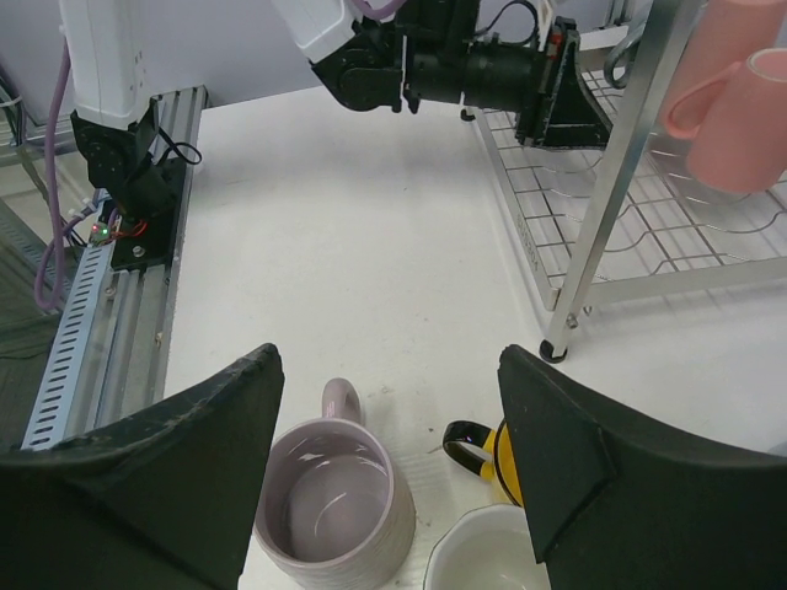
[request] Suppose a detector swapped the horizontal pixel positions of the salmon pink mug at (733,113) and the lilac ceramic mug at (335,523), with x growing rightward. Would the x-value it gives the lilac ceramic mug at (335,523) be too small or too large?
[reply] too large
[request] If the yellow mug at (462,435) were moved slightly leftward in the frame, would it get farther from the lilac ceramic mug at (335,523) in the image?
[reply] no
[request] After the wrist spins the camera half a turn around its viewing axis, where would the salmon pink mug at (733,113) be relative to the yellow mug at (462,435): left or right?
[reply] left
